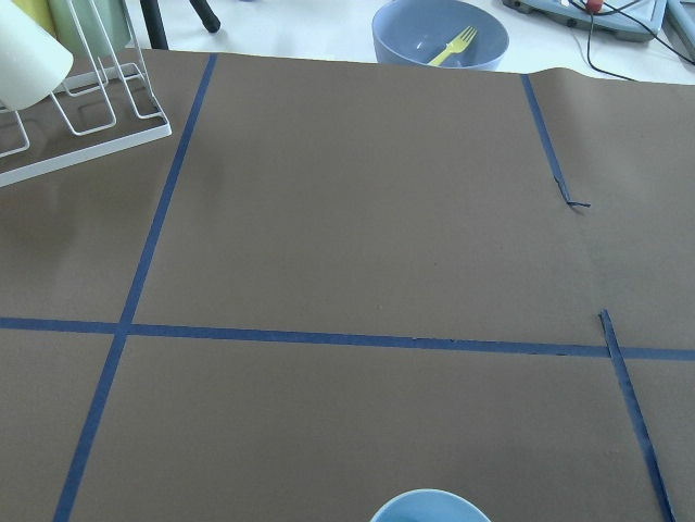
What's the 3D distance the spot at pixel (578, 385) to the spot at pixel (84, 332) in metres? Answer: 0.392
Is the spot at pixel (84, 332) located more distant from the camera compared to the spot at pixel (168, 135)? (Y/N) Answer: N
What's the depth to the spot at pixel (578, 385) in metres? Answer: 0.397
